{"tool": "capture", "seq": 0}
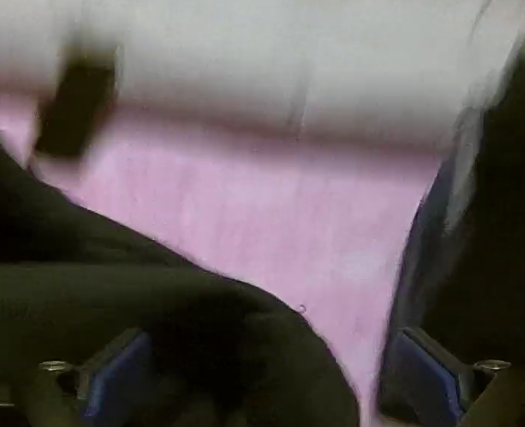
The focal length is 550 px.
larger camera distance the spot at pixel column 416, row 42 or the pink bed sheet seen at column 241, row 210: the spot at pixel column 416, row 42
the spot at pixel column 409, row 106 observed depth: 63.1 cm
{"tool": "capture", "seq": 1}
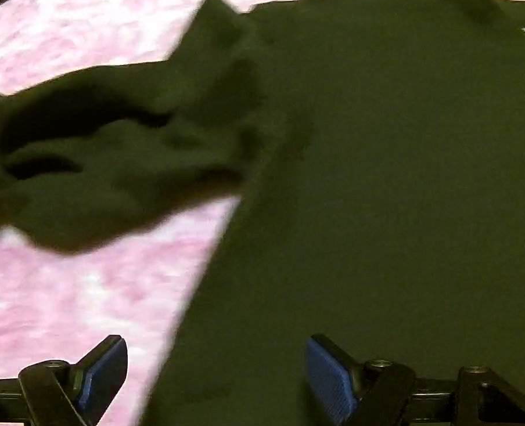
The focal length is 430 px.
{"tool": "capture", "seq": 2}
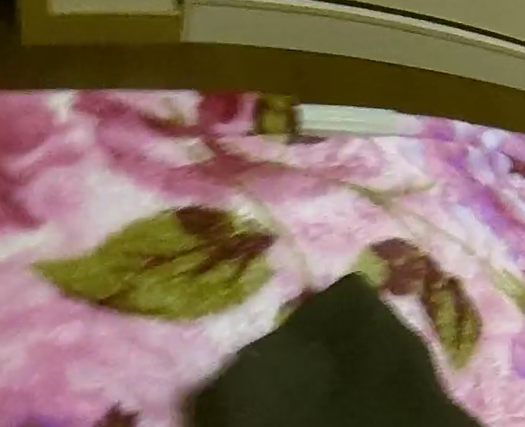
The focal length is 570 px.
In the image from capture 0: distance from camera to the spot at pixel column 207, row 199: 62.4 cm
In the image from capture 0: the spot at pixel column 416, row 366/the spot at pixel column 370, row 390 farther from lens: the spot at pixel column 370, row 390
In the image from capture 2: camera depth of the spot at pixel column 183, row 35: 113.9 cm
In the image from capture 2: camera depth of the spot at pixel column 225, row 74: 107.5 cm
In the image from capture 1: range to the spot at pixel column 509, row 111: 26.0 cm
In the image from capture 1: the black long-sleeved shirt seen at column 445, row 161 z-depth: 24.5 cm
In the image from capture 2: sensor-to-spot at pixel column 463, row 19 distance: 115.8 cm
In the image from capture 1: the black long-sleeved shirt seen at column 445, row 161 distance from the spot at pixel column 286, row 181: 9.9 cm
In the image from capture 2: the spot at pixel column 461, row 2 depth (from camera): 112.6 cm
